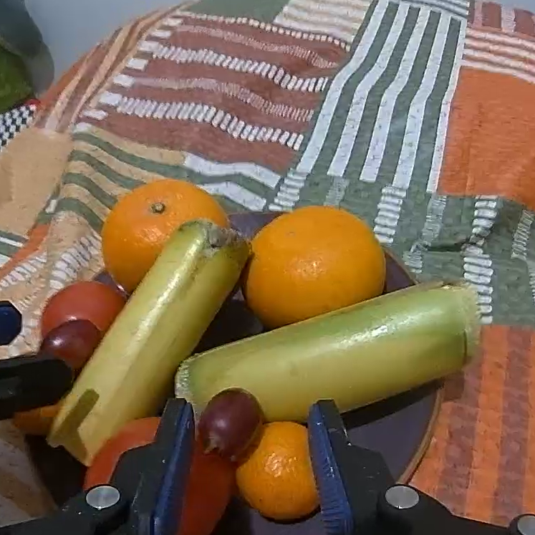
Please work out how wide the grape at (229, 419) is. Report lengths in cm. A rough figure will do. It's about 2 centimetres across.
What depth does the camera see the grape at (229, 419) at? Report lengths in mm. Roughly 132 millimetres.
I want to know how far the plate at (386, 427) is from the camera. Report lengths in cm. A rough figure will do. Roughly 16 centimetres.
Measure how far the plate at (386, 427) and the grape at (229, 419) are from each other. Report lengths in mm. My estimate is 63 millimetres.
